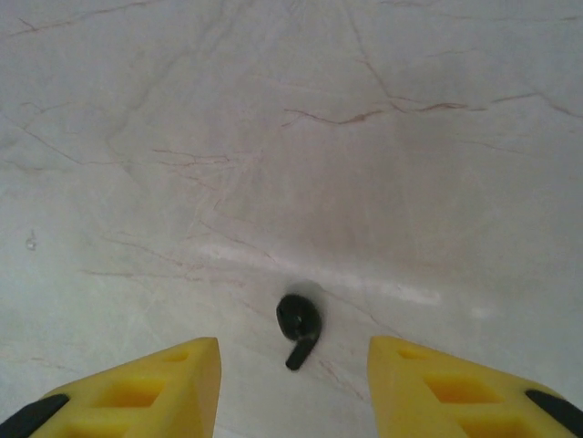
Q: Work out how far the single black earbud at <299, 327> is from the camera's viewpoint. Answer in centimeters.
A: Around 12.4 centimeters.
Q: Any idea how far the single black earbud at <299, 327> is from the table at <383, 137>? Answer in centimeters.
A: Around 6.8 centimeters.
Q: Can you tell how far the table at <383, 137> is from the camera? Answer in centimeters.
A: Around 10.6 centimeters.
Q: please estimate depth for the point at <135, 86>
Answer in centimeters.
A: Around 12.6 centimeters.
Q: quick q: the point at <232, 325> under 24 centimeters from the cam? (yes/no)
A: Yes.
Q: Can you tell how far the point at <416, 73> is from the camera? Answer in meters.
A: Around 0.099 meters.
